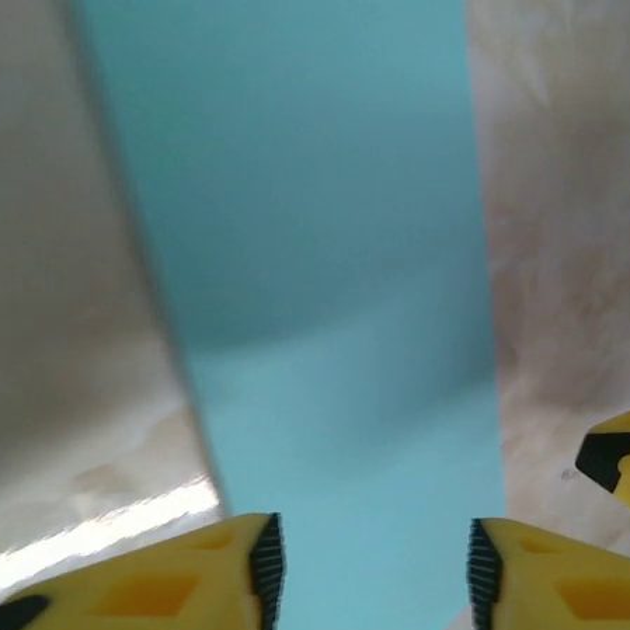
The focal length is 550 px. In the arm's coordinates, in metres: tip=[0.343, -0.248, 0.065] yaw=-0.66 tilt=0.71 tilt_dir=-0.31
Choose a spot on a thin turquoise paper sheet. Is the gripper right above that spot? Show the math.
Thin turquoise paper sheet: at (295, 139)
Going straight down, the gripper lands at: (247, 449)
Gap right in the picture ≈ 0.014 m
Gap up in the picture ≈ 0.070 m
Picture right, in the arm's axes = (cos(yaw), sin(yaw)) = (cos(-0.66), sin(-0.66)) = (0.790, -0.613)
Picture up, in the arm's axes = (-sin(yaw), cos(yaw)) = (0.613, 0.790)
Move = gap right * picture right + gap up * picture up = 0.014 * (0.790, -0.613) + 0.070 * (0.613, 0.790) = (0.054, 0.047) m
Goal = tip + move = (0.343, -0.248) + (0.054, 0.047) = (0.397, -0.201) m
Distance to move = sqrt(0.054^2 + 0.047^2) = 0.072 m
Lined up (within 0.02 m)? 0.072 >= 0.02, so no
